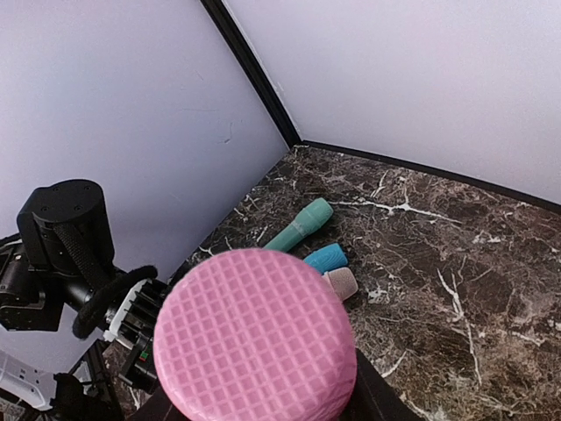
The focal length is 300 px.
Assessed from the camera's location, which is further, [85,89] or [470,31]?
[85,89]

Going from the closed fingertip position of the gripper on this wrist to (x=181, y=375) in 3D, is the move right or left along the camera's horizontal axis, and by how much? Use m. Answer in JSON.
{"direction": "left", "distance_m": 0.022}

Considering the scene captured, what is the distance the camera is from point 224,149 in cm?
69.2

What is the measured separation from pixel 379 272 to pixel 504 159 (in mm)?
271

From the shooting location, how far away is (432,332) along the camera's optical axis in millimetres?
319

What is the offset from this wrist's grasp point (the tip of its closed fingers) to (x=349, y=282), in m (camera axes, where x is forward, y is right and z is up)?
(0.294, 0.103, -0.045)

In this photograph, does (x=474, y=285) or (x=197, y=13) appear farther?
(x=197, y=13)

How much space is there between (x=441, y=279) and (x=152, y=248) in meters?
0.581

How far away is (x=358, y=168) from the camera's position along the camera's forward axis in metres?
0.581

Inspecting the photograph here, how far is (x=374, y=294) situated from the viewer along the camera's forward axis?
0.396m

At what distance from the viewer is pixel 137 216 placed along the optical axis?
0.604m

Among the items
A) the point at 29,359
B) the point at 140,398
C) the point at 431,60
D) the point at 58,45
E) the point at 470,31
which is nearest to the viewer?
the point at 140,398

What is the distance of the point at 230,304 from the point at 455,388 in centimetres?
33.9

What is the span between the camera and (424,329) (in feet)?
1.074

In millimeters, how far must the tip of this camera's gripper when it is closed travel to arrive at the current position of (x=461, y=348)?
319

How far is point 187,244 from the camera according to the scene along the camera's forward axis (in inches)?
27.52

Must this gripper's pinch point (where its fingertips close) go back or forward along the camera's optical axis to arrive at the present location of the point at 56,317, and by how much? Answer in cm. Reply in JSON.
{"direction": "forward", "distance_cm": 11.6}

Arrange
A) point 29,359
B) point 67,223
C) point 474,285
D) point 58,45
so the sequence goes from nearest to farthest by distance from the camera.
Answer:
point 67,223
point 474,285
point 58,45
point 29,359

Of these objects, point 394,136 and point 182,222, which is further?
point 182,222

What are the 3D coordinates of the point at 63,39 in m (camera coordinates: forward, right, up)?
(0.402, -0.389, 0.320)

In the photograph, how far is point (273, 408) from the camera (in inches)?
2.24

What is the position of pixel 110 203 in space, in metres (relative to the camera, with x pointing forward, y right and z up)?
(0.561, -0.334, 0.017)

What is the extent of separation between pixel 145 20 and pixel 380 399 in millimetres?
668

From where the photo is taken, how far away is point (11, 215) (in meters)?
0.432

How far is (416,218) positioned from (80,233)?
17.63 inches

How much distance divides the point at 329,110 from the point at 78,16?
1.815 ft

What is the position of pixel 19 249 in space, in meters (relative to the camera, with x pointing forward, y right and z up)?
(0.211, -0.236, -0.036)
